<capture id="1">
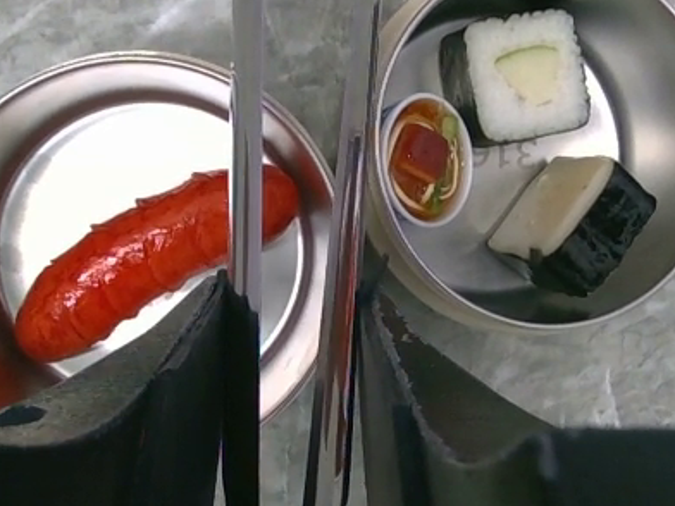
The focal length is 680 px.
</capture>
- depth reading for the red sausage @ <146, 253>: 0.19 m.
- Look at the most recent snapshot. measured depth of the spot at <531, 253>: 0.21 m.
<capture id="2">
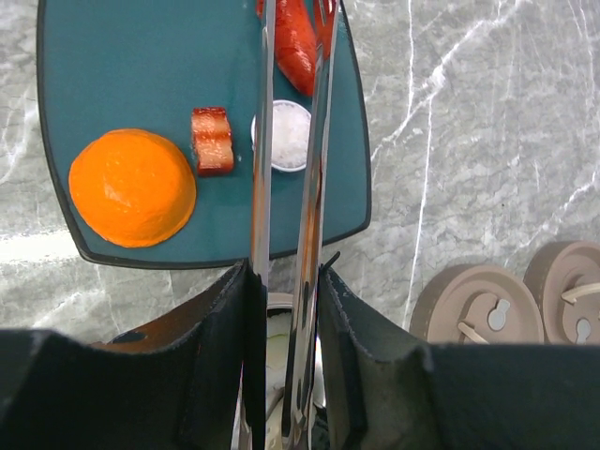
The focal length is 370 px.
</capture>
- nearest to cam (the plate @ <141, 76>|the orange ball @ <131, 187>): The orange ball.
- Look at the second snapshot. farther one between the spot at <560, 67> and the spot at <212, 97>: The spot at <560, 67>.
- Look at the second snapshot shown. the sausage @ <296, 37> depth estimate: 0.22 m.
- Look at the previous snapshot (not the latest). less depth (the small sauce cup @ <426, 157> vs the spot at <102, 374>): The spot at <102, 374>.
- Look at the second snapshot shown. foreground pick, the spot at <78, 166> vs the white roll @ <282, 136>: The spot at <78, 166>.
